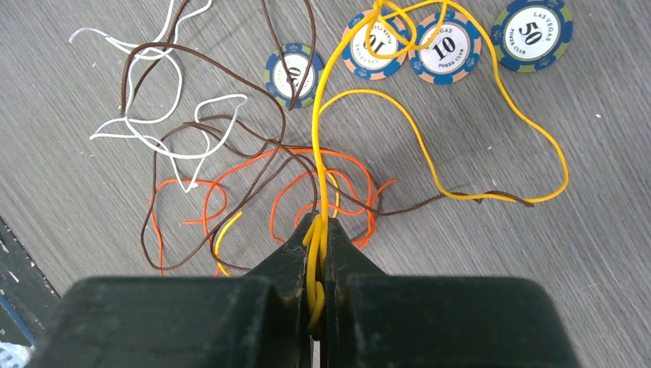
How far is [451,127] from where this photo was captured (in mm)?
202

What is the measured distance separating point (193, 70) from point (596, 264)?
289 mm

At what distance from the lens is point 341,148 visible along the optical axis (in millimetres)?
219

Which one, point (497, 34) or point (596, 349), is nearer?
point (497, 34)

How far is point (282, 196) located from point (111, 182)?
0.144 metres

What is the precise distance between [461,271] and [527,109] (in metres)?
0.110

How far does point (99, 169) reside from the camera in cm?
26.3

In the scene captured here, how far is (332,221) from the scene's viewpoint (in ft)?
0.440

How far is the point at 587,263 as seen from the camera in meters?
0.204

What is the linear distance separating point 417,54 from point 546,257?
0.151 m

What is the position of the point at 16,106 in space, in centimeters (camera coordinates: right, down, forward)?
(-25.1, -6.4, 26.5)

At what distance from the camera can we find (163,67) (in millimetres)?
231

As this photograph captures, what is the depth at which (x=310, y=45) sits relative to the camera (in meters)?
0.207

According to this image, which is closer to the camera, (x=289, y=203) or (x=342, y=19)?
(x=342, y=19)

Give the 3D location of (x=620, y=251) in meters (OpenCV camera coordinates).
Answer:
(0.177, 0.040, 0.198)

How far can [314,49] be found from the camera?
200 mm

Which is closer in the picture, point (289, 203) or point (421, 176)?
point (421, 176)

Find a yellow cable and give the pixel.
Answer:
[316,138]
